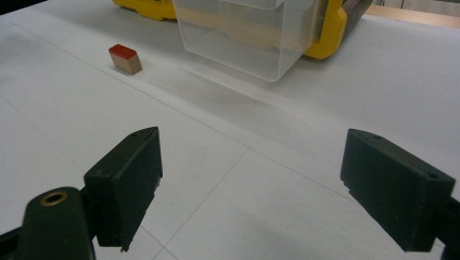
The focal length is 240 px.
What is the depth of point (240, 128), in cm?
20.7
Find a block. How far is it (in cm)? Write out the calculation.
Pixel: (126, 59)
Endpoints: (118, 44), (133, 74)
Apparent size = sqrt((133 - 118)^2 + (74 - 44)^2) = 34 px
True size ≈ 4.0 cm
Depth = focal length * true size / apparent size = 240 * 4.0 / 34 = 28.2 cm
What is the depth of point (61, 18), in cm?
40.2
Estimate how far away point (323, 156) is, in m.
0.183
